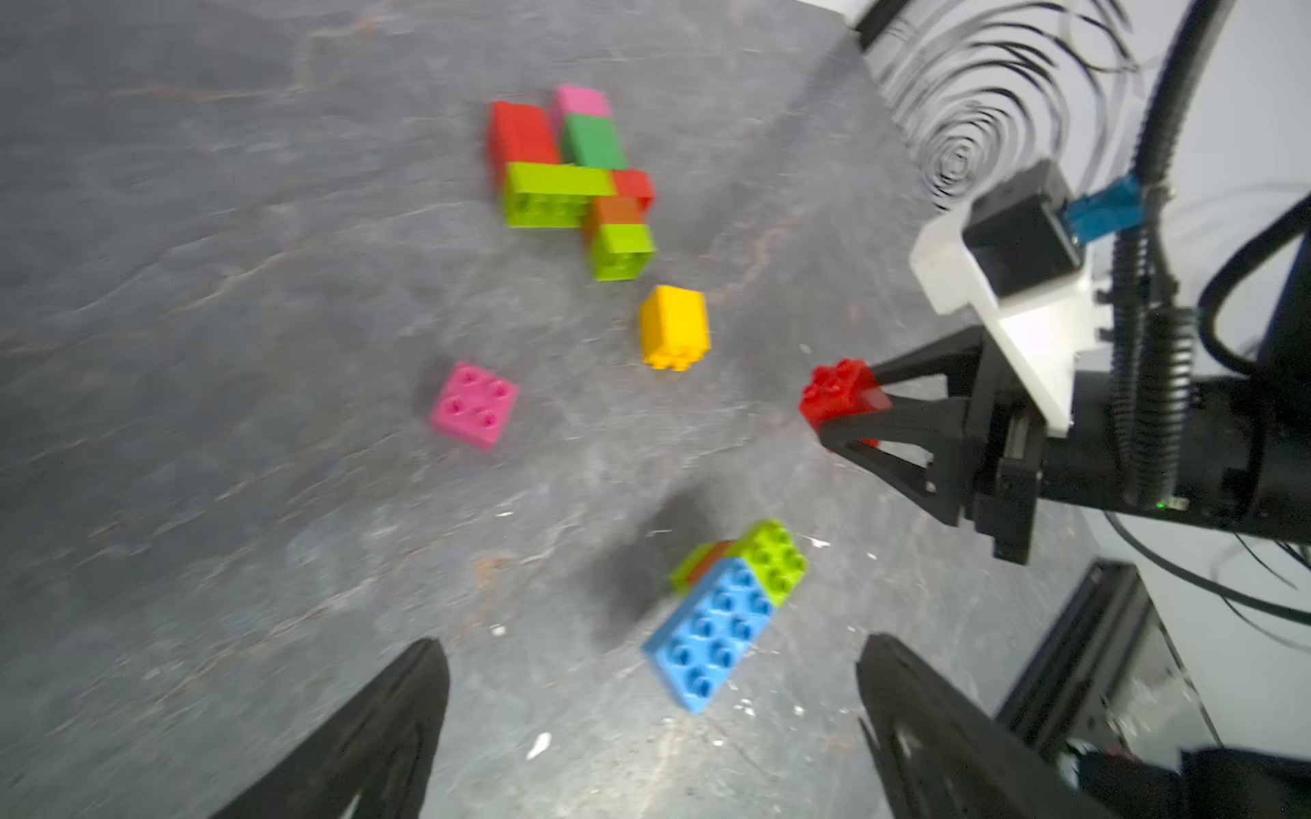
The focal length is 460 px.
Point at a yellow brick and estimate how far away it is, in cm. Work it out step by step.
Position in the image: (676, 328)
Endpoints: (642, 331), (707, 325)
Size in the image = sqrt((707 - 642)^2 + (331 - 325)^2) = 65 px
Actual size ≈ 4.4 cm
Distance from the camera = focal length * actual size / size in the image = 460 * 4.4 / 65 = 31.1 cm
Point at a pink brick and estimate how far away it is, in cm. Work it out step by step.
Position in the image: (471, 411)
Endpoints: (460, 439), (488, 372)
Size in the image = sqrt((488 - 460)^2 + (439 - 372)^2) = 73 px
Actual size ≈ 3.5 cm
Distance from the camera = focal length * actual size / size in the image = 460 * 3.5 / 73 = 22.1 cm
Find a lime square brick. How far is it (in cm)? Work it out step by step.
Position in the image: (548, 192)
Endpoints: (504, 194), (592, 198)
Size in the image = sqrt((592 - 504)^2 + (198 - 194)^2) = 88 px
Actual size ≈ 5.3 cm
Distance from the camera = focal length * actual size / size in the image = 460 * 5.3 / 88 = 27.7 cm
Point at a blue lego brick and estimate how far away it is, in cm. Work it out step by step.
Position in the image: (694, 650)
Endpoints: (665, 686), (758, 580)
Size in the image = sqrt((758 - 665)^2 + (686 - 580)^2) = 141 px
Actual size ≈ 6.4 cm
Distance from the camera = focal length * actual size / size in the image = 460 * 6.4 / 141 = 20.9 cm
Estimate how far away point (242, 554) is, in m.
0.19
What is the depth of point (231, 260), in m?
0.22
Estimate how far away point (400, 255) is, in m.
0.26
